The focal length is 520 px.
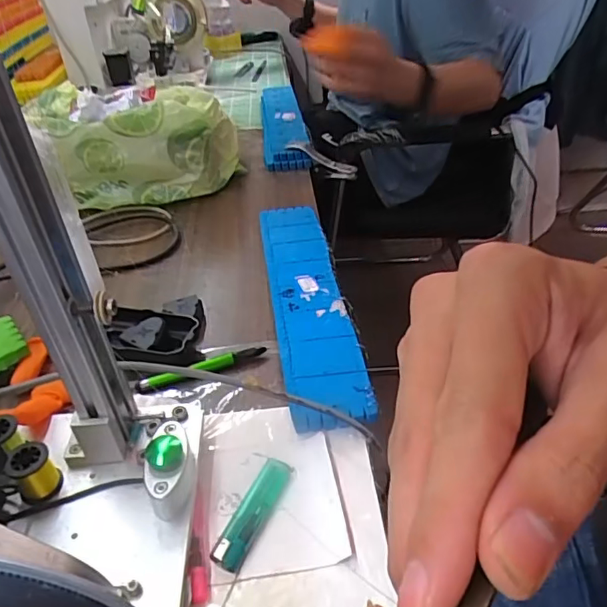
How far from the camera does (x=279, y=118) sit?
91.1 centimetres

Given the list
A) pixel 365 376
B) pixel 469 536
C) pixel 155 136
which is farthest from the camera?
pixel 155 136

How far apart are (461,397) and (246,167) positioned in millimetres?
717

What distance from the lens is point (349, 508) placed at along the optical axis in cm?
35.0

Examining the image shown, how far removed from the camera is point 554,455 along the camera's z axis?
4.47 inches

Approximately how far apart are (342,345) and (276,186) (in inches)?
16.01

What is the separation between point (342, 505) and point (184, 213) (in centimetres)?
46.4

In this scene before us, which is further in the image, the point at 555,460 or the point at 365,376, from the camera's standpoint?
the point at 365,376

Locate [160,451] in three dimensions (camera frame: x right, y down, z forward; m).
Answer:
(-0.093, 0.097, 0.340)

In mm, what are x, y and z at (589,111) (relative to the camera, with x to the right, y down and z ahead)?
(807, -542, 1476)

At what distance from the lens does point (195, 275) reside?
0.59m

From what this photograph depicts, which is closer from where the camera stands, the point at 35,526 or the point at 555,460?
the point at 555,460

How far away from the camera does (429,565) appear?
0.10m

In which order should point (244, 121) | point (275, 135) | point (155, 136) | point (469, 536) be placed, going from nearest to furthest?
1. point (469, 536)
2. point (155, 136)
3. point (275, 135)
4. point (244, 121)

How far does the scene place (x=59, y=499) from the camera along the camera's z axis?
1.138 ft

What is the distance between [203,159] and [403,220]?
53.6cm

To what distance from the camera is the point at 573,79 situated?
1381 mm

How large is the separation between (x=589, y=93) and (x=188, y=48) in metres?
1.09

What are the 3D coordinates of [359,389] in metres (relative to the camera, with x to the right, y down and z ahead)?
(0.046, 0.070, 0.425)

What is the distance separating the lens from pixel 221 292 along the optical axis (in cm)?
55.8

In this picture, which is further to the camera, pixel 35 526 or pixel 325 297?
pixel 325 297

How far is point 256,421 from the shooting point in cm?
41.7

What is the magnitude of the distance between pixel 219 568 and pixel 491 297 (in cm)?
27.1
